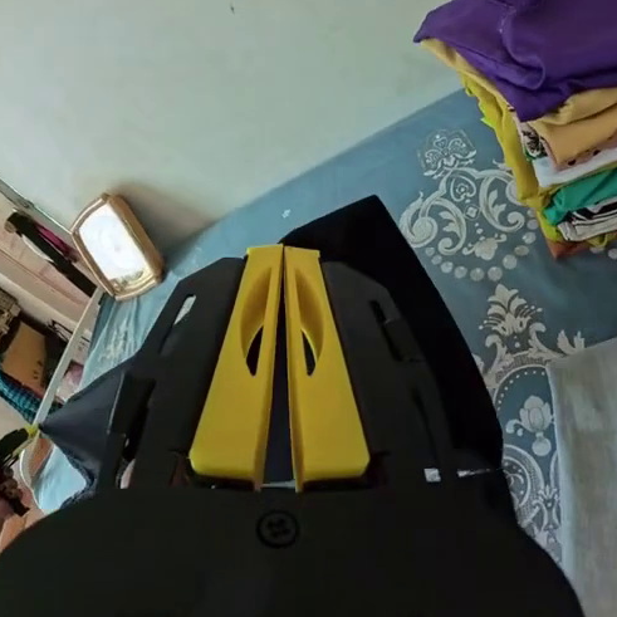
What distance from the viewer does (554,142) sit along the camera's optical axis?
0.177 meters

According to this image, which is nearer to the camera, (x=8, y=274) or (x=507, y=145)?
(x=507, y=145)

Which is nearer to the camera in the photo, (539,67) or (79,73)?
(539,67)

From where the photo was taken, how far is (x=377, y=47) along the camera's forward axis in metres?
0.464

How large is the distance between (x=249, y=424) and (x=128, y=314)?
0.977m

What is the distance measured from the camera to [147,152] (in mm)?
694

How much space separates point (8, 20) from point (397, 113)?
0.839 m

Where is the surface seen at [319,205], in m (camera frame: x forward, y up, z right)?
(0.581, 0.172, 0.020)

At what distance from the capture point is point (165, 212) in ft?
2.784

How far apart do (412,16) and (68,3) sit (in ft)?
2.048

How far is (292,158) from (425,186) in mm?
322

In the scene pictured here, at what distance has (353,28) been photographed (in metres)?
0.444

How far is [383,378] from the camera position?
0.258 ft

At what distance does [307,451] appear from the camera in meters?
0.066

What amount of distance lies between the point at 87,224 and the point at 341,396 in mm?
1057

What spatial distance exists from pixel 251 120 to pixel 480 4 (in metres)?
0.476

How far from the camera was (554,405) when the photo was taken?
20.5 centimetres

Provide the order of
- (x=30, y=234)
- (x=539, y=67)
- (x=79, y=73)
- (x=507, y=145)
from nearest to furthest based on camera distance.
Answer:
(x=539, y=67) → (x=507, y=145) → (x=79, y=73) → (x=30, y=234)

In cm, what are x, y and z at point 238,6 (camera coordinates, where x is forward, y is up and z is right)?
(42.5, 47.4, -10.5)

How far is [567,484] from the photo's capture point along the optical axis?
17.8 centimetres

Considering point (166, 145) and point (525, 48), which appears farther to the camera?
point (166, 145)

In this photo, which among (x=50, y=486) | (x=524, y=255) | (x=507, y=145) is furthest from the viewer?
(x=50, y=486)

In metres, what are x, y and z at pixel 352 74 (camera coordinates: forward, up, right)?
(0.511, 0.387, 0.081)
